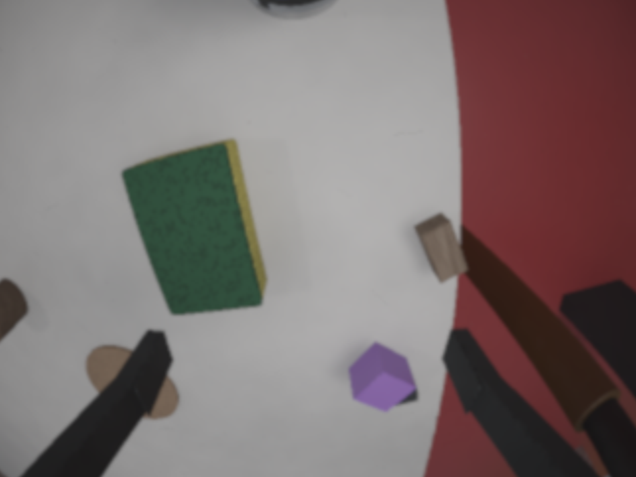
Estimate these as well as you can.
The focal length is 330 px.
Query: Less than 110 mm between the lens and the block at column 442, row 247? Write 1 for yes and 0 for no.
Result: 0
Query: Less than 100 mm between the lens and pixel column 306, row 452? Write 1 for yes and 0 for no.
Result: 0
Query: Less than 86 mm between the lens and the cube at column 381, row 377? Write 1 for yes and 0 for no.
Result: 0
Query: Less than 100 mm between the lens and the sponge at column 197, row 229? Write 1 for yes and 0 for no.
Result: 0
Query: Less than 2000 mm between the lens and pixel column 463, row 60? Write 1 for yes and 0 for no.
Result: 1
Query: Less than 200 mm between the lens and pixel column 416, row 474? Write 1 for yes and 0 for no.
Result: 0
